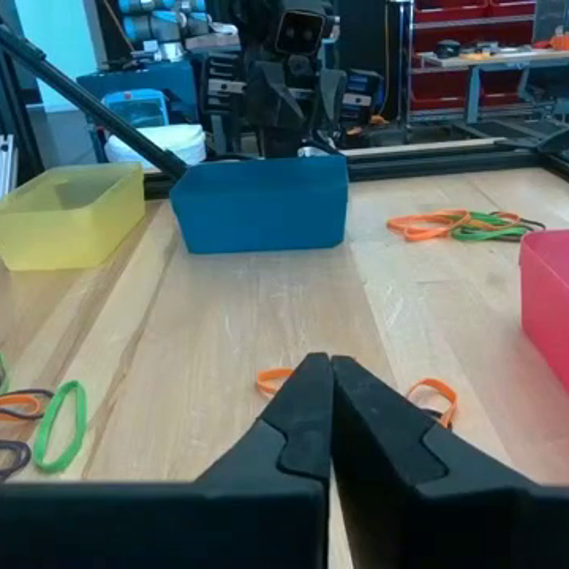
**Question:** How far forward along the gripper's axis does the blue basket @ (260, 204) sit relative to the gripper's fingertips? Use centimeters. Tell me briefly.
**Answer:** Estimated 41.1 centimeters.

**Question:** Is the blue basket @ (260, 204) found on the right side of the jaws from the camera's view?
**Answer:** no

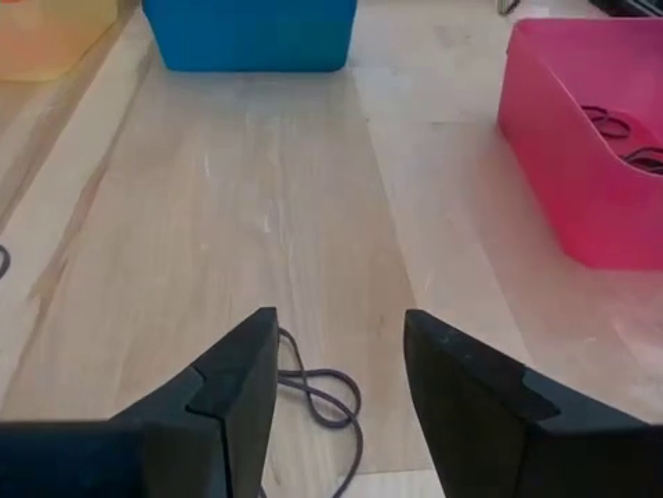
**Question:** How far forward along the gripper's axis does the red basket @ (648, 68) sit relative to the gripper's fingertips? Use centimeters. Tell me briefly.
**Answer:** Estimated 25.6 centimeters.

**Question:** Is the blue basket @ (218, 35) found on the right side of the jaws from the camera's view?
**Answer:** no

